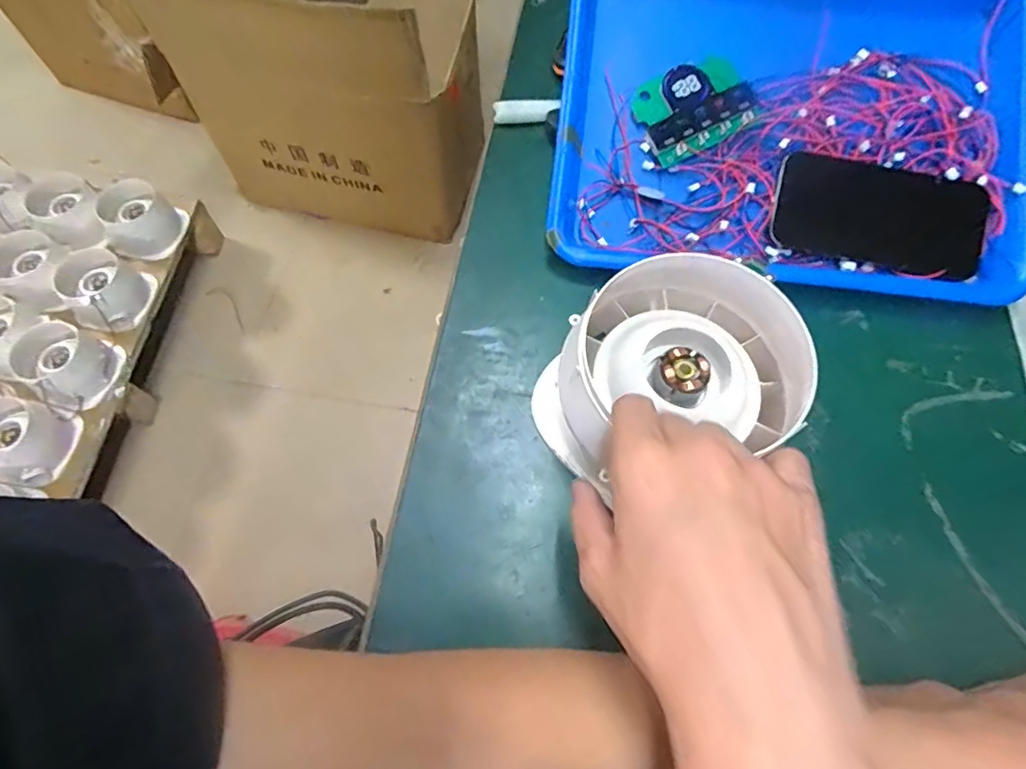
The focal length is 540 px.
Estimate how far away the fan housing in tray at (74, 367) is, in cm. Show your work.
Endpoints: (14, 342), (113, 391)
Real size ≈ 20.0 cm
Size in pixels = √((113 − 14)² + (391 − 342)²) = 110 px
Depth = focal length × real size / size in pixels = 540 × 20.0 / 110 = 98.2 cm
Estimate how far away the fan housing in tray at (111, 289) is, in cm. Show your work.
Endpoints: (57, 264), (145, 317)
Real size ≈ 19.6 cm
Size in pixels = √((145 − 57)² + (317 − 264)²) = 103 px
Depth = focal length × real size / size in pixels = 540 × 19.6 / 103 = 102.8 cm
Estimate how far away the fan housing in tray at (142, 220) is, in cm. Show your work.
Endpoints: (99, 219), (188, 219)
Real size ≈ 18.5 cm
Size in pixels = 188 − 99 = 89 px
Depth = focal length × real size / size in pixels = 540 × 18.5 / 89 = 112.2 cm
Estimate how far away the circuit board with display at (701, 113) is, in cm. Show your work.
Endpoints: (645, 142), (752, 90)
Real size ≈ 8.9 cm
Size in pixels = √((752 − 645)² + (142 − 90)²) = 119 px
Depth = focal length × real size / size in pixels = 540 × 8.9 / 119 = 40.4 cm
